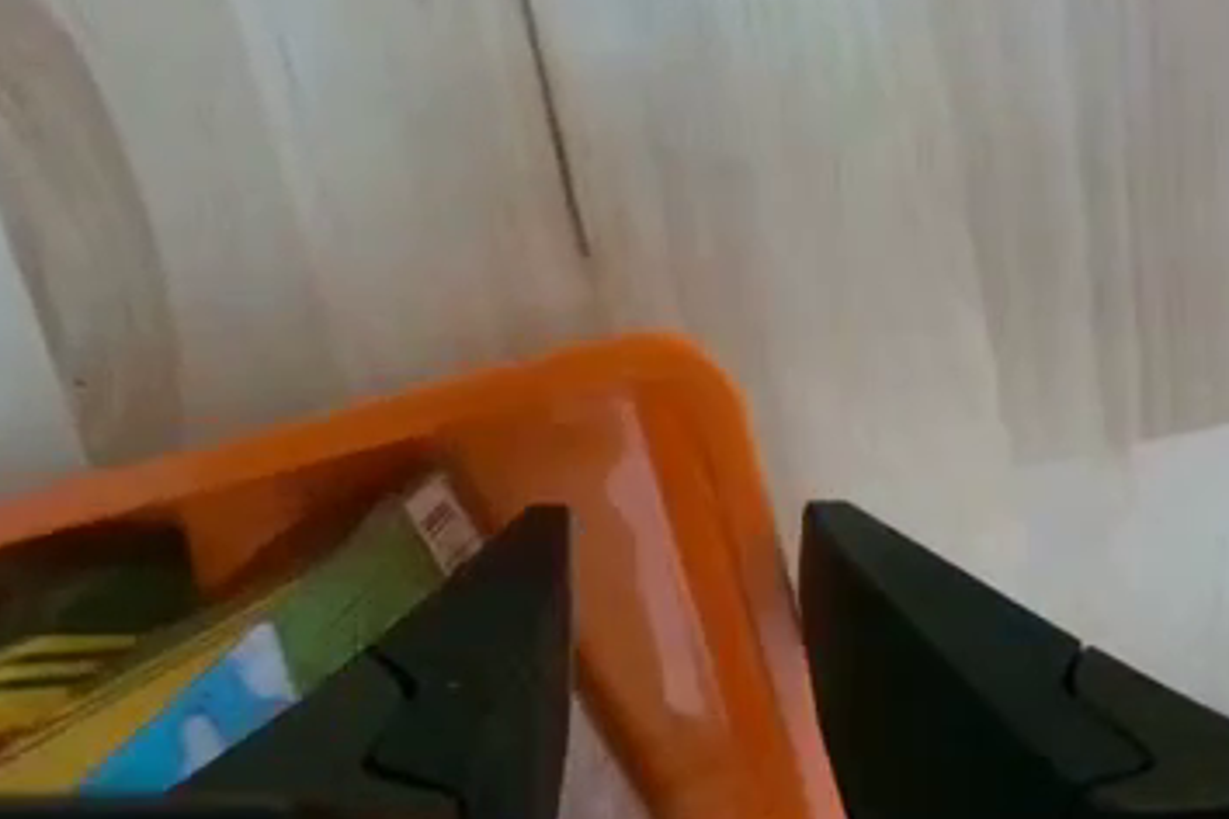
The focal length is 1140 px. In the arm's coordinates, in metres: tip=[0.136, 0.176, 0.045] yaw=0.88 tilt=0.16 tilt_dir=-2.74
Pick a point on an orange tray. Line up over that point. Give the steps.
Orange tray: at (536, 452)
Spot straight below the gripper: (733, 403)
Error right in the image ≈ -0.028 m
Error up in the image ≈ -0.007 m
Image right, in the arm's axes = (cos(yaw), sin(yaw)) = (cos(0.88), sin(0.88)) = (0.637, 0.771)
Image up, in the arm's axes = (-sin(yaw), cos(yaw)) = (-0.771, 0.637)
Move = error right × image right + error up × image up = -0.028 × (0.637, 0.771) + (-0.007) × (-0.771, 0.637) = (-0.012, -0.026) m
Goal = tip + move = (0.136, 0.176) + (-0.012, -0.026) = (0.124, 0.150) m
Distance to move = √((-0.012)² + (-0.026)²) = 0.029 m
Lined up before moving (within 0.02 m)? 0.029 ≥ 0.02, so no
